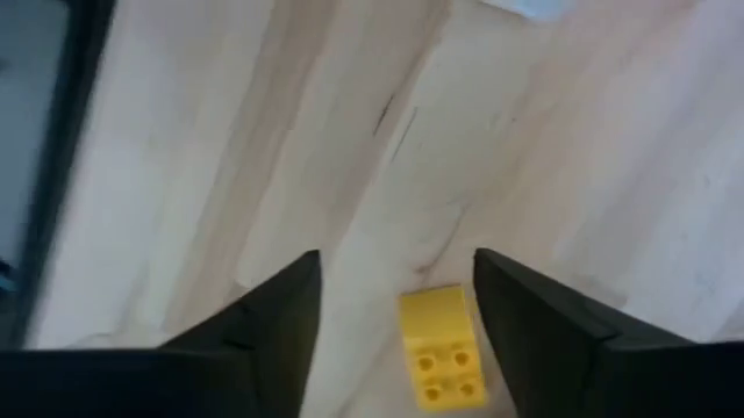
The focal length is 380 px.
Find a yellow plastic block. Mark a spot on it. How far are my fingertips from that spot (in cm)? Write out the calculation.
Where the fingertips would meet: at (405, 272), depth ≈ 10.9 cm
Yellow plastic block: at (443, 359), depth ≈ 17.0 cm
Forward = object depth - fingertip depth = 17.0 - 10.9 = 6.1 cm
Right of the fingertips ≈ 2.3 cm
Down from the fingertips ≈ 5.0 cm
Distance = sqrt(forward^2 + right^2 + down^2) = sqrt(6.1^2 + 2.3^2 + 5.0^2) = 8.2 cm
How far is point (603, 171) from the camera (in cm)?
16.4
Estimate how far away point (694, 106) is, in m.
0.15
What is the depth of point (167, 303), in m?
0.20
